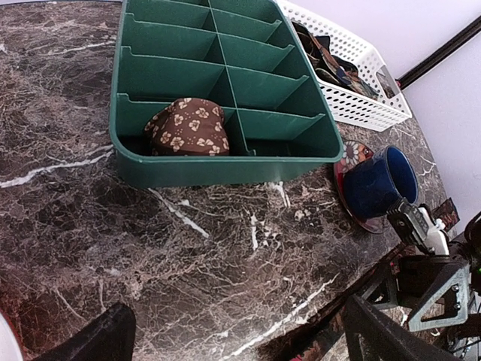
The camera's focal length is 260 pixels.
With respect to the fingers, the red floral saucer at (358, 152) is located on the right.
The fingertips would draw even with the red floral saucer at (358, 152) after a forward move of 32.9 cm.
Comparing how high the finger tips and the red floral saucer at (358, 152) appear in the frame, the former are lower.
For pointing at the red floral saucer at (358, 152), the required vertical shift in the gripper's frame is down.
